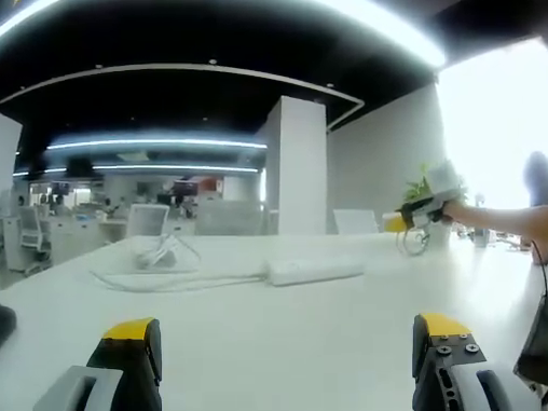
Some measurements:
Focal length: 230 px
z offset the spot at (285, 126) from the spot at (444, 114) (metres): 1.43
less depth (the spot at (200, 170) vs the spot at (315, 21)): spot at (315, 21)
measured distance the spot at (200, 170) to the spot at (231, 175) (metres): 0.69
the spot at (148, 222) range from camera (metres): 1.66
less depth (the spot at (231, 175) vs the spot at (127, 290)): spot at (127, 290)
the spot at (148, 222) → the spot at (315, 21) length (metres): 2.56
